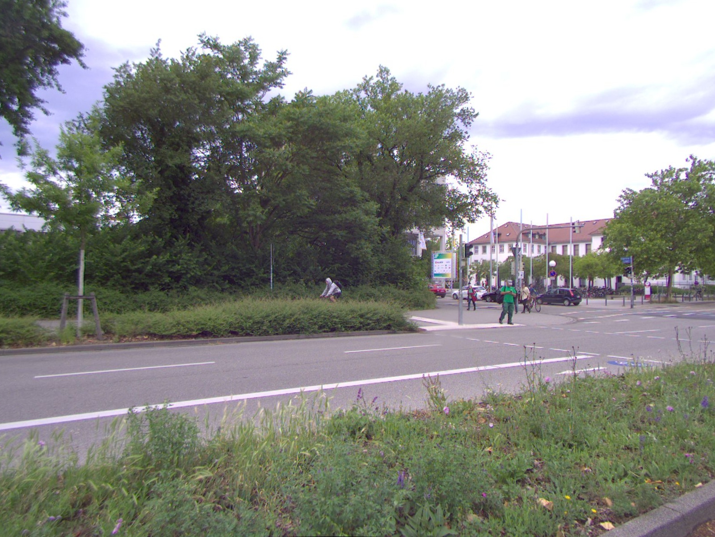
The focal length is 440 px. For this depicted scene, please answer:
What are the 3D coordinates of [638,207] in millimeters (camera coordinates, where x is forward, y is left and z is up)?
(42825, -26387, 5456)

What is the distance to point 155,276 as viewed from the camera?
17909 millimetres

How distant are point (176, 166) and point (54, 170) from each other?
29.1 feet

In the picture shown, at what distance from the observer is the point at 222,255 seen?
19971mm

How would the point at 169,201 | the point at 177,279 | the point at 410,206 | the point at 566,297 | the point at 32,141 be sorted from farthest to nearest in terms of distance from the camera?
the point at 566,297 → the point at 410,206 → the point at 169,201 → the point at 177,279 → the point at 32,141

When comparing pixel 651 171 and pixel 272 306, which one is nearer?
pixel 272 306

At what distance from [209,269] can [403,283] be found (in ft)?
35.8

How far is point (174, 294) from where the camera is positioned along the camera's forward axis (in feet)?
58.1

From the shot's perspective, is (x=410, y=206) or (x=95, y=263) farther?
(x=410, y=206)

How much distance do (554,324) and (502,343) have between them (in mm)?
7173

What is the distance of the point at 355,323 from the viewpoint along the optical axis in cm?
1456

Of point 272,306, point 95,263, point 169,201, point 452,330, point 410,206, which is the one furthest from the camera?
point 410,206

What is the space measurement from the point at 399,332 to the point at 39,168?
10529 millimetres

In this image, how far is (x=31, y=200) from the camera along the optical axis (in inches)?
386

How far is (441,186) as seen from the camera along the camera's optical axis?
3474 centimetres

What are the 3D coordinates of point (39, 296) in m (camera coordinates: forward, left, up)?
(14.72, 11.05, -0.94)

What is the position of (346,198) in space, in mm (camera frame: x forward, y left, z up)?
(25346, 649, 3881)

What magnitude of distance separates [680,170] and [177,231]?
44.5 metres

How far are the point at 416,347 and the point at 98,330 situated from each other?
8.30m

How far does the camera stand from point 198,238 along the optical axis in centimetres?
2082

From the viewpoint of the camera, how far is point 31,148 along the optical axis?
10.1 m

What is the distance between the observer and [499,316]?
18906 mm
